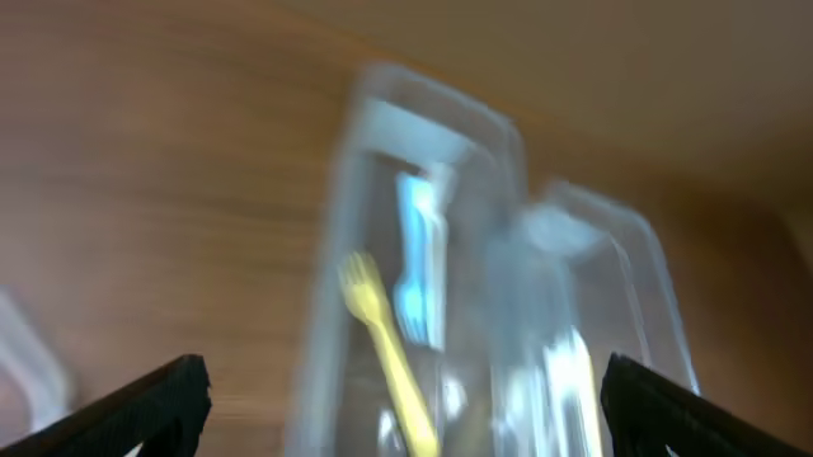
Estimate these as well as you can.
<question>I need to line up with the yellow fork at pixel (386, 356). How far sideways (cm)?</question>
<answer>Estimate: 1.5 cm left.</answer>
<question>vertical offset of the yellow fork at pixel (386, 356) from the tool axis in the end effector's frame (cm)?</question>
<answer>Move the gripper 15.1 cm down.</answer>
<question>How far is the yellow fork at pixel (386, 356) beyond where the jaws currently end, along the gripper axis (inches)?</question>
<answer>About 6.6 in, forward only.</answer>
